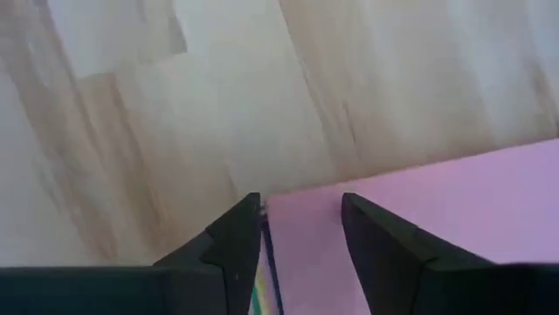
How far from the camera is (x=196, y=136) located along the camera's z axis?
11.9cm

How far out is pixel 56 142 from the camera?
0.358 ft

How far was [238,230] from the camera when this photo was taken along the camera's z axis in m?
0.075

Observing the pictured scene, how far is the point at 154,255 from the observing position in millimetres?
114

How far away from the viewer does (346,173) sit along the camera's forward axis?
13.1 centimetres

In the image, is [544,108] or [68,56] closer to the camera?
[68,56]

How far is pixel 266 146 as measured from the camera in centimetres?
12.4

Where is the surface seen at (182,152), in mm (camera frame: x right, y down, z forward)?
(-38, -3, 118)

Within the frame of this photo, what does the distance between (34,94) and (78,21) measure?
0.109ft

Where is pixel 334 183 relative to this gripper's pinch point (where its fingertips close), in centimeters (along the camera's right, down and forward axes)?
(1.7, -0.8, 2.0)

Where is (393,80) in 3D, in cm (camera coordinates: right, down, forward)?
(5.7, -3.8, 13.7)

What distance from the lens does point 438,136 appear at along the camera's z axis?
0.460 ft

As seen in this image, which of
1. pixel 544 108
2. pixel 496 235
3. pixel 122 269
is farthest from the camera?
pixel 544 108

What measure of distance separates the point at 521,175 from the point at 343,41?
0.354ft

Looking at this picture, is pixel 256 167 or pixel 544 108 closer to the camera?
pixel 256 167

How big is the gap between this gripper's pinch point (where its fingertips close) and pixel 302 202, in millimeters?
12

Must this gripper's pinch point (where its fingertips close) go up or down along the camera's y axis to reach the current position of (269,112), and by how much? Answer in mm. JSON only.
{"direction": "up", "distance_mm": 39}

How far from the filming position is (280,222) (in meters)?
0.120

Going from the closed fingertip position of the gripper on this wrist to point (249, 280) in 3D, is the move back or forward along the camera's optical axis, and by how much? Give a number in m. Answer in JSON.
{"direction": "back", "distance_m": 0.025}

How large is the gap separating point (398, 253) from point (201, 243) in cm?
4.7

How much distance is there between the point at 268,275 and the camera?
0.120 metres

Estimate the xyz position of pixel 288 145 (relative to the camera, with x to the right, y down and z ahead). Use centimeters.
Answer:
(0.6, -0.6, 12.6)

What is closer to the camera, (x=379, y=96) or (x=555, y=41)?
(x=379, y=96)

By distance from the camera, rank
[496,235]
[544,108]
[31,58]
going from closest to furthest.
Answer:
[31,58]
[496,235]
[544,108]

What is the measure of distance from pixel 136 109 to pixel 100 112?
0.014 m

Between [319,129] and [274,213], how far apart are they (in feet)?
0.140

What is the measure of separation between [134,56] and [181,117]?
31 mm
